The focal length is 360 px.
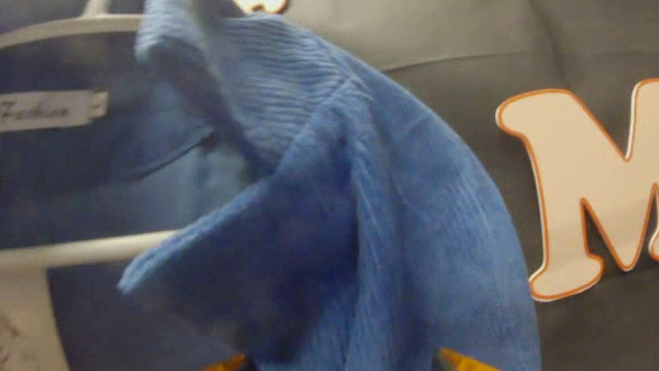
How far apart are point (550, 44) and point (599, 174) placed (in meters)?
0.226

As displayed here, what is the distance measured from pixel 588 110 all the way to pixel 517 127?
108 mm

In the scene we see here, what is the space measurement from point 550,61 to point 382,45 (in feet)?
0.812

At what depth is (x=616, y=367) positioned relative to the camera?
286mm

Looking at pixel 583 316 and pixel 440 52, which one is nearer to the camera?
pixel 583 316

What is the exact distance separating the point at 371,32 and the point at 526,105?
262 millimetres

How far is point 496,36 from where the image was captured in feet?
1.403

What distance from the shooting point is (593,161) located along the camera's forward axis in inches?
13.57

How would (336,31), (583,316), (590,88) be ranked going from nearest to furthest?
1. (583,316)
2. (590,88)
3. (336,31)

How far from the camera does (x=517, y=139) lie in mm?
388

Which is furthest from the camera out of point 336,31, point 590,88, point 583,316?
point 336,31

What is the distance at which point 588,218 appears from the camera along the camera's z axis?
1.122ft

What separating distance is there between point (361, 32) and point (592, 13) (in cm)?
39.8

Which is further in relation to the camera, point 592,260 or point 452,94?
point 452,94

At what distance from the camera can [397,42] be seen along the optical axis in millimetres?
475

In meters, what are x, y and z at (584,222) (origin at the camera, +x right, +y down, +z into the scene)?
(0.309, 0.045, 0.343)

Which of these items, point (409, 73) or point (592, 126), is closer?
point (592, 126)

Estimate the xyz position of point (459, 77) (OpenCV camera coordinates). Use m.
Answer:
(0.172, -0.167, 0.431)

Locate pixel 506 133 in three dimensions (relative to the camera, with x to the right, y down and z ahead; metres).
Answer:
(0.219, -0.077, 0.395)

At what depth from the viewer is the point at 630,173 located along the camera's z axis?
1.066ft

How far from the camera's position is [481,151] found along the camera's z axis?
0.404 m

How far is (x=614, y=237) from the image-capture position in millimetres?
326

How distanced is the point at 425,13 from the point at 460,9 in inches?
2.26
